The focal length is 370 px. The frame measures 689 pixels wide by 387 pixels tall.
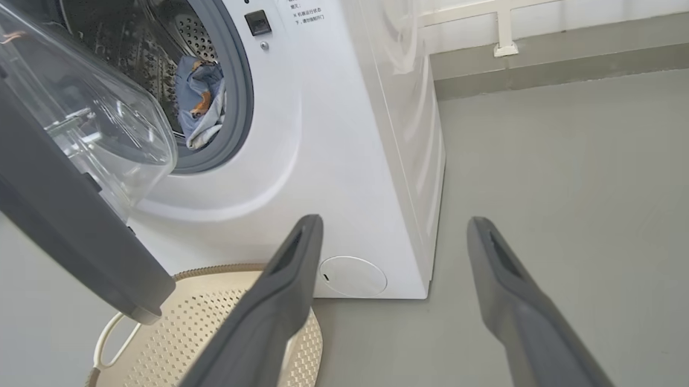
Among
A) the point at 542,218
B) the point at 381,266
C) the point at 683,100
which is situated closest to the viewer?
the point at 381,266

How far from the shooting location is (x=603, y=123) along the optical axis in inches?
28.85

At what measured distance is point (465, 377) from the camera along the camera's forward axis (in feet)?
1.490

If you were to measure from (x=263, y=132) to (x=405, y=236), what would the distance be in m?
0.215

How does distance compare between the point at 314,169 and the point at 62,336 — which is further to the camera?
the point at 62,336

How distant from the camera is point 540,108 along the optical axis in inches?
33.26

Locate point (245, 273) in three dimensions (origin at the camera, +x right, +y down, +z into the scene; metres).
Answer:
(-0.148, 0.120, 0.573)

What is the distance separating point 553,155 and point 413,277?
0.437 metres

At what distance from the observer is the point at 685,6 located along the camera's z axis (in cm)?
83.5

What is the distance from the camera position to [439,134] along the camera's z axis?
718 mm

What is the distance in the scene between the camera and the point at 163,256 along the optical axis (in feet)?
2.118

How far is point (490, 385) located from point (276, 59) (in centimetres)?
44.8

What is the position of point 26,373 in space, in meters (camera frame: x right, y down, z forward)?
(-0.598, 0.338, 0.740)

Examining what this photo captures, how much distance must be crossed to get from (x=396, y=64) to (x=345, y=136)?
5.16 inches

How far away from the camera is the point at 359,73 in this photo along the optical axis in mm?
336

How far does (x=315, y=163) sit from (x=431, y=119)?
0.962ft

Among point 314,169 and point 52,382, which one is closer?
point 314,169

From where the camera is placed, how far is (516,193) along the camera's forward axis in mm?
664

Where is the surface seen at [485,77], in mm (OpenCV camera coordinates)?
(382, -315, 935)

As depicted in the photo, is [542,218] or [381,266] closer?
[381,266]

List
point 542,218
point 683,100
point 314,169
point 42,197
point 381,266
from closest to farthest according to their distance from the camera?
point 42,197
point 314,169
point 381,266
point 542,218
point 683,100

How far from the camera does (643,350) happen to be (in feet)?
1.305

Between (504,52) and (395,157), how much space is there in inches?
29.16
